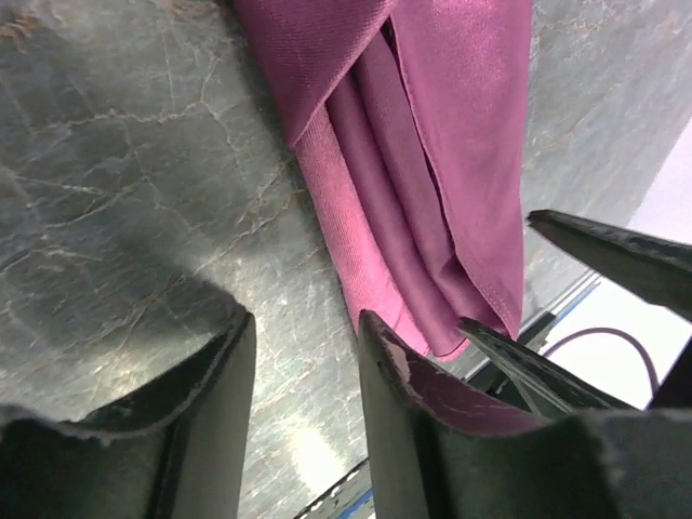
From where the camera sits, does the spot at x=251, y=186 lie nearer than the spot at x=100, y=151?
nope
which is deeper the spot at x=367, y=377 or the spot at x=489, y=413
In this photo, of the spot at x=367, y=377 and the spot at x=489, y=413, the more distant one is the spot at x=367, y=377.
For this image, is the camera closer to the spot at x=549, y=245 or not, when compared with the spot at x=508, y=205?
nope
